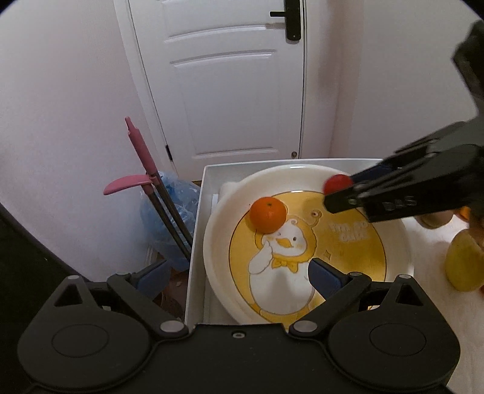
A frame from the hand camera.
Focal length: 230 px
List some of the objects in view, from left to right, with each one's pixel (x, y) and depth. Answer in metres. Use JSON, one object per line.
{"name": "pink handled tool", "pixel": [136, 139], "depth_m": 0.319}
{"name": "pink handled tool", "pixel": [145, 181], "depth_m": 0.387}
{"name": "blue plastic bag", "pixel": [184, 195], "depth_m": 0.794}
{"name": "white door", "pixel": [225, 78], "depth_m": 0.918}
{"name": "yellow duck plate", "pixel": [258, 278], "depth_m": 0.196}
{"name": "brown round fruit", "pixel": [267, 215], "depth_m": 0.210}

